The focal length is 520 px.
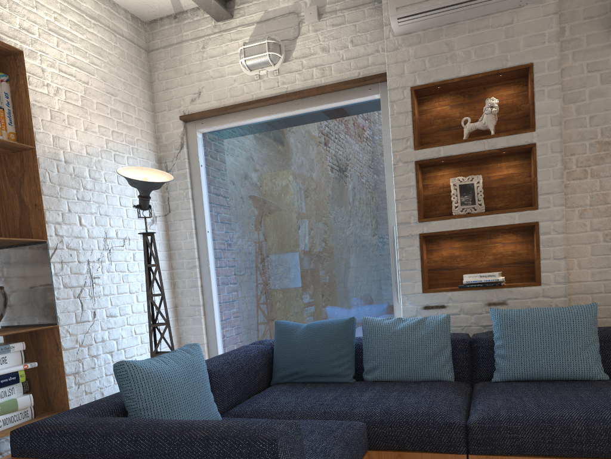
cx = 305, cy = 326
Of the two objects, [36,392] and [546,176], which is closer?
[36,392]

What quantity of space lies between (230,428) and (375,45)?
287 centimetres

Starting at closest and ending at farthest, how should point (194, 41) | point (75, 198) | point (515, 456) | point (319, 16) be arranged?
point (515, 456) < point (75, 198) < point (319, 16) < point (194, 41)

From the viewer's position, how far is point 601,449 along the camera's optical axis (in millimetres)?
2060

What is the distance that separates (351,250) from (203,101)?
5.08 feet

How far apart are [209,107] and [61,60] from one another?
1023 mm

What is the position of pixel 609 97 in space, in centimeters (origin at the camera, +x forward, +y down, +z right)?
(297, -130, 173)

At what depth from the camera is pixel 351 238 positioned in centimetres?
367

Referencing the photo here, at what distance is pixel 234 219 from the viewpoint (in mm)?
3954

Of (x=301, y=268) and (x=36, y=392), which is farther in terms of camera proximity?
(x=301, y=268)

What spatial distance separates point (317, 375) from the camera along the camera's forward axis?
3.09 meters

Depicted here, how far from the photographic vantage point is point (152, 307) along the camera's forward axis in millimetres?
3354

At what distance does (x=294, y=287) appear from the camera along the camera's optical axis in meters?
3.86

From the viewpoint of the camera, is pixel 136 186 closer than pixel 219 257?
Yes

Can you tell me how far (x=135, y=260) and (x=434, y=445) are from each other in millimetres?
2460

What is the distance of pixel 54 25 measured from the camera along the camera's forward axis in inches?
121

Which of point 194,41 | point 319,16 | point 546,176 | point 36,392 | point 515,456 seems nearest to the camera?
point 515,456

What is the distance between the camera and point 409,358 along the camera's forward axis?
9.60ft

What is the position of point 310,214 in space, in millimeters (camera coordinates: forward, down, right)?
(3746, -808, 37)

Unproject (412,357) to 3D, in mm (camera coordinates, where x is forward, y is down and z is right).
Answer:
(2918, 174, 601)

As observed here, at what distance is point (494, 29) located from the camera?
9.72 feet

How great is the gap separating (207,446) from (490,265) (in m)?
2.41

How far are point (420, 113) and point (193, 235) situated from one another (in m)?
1.85
